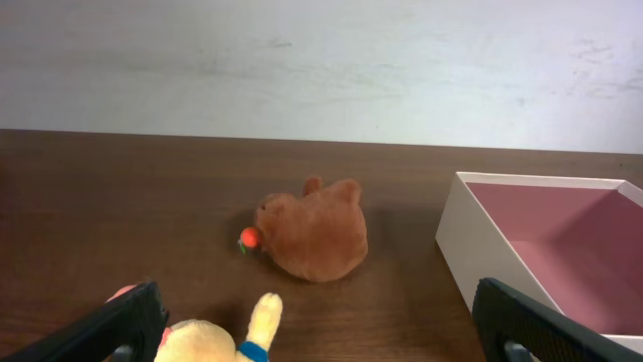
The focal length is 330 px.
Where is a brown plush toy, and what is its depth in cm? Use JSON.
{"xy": [308, 232], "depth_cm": 29.7}
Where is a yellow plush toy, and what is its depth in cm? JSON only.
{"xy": [197, 342], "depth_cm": 19.7}
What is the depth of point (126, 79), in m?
0.56
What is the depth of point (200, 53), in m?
0.54
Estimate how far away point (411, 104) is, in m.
0.60
